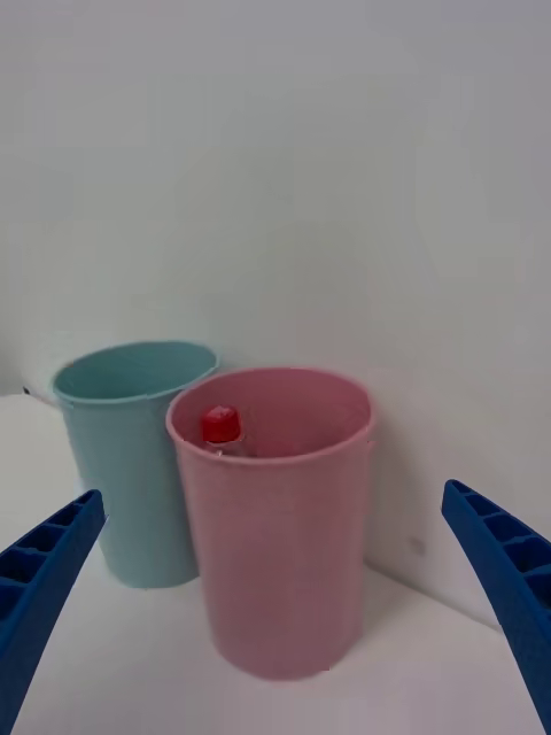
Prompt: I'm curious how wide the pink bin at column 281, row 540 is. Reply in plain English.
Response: I'd estimate 13.9 centimeters.

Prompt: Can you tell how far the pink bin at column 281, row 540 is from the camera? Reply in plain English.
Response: The pink bin at column 281, row 540 sits about 31.3 centimeters away.

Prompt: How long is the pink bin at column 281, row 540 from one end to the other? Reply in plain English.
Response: About 26.3 centimeters.

